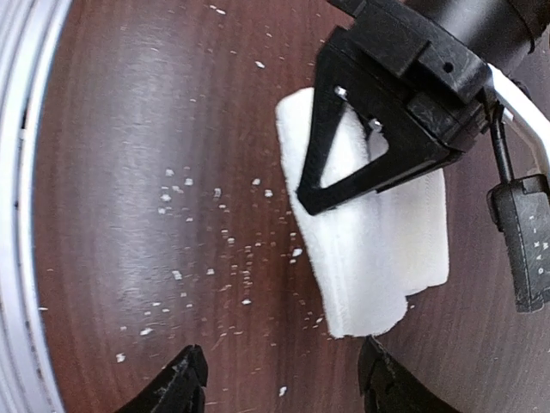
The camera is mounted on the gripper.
Operator: Checking alignment with the white towel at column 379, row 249: does the arm go left or right?
Robot: Right.
Operator: Measured only along the gripper's pointing direction, how far away from the fingertips is the white towel, in centimeters?
Robot: ~5.6 cm.
